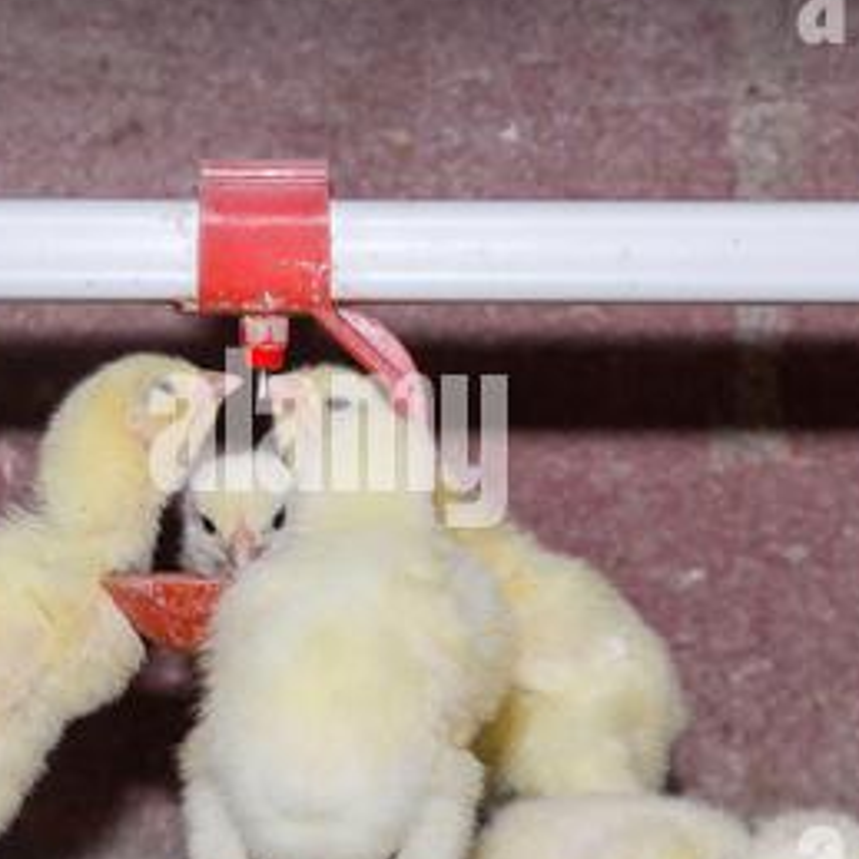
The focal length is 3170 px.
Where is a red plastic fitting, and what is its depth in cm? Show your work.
Pixel: (283, 266)
Endpoints: (207, 164), (406, 412)
Span in pixels = √((406 − 207)² + (412 − 164)²) = 318 px
Physical span ≈ 6.8 cm
Distance = focal length × physical span ÷ span in pixels = 3170 × 6.8 ÷ 318 = 67.8 cm
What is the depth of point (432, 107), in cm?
87.1
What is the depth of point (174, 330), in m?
0.880
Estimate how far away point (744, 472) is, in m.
0.894
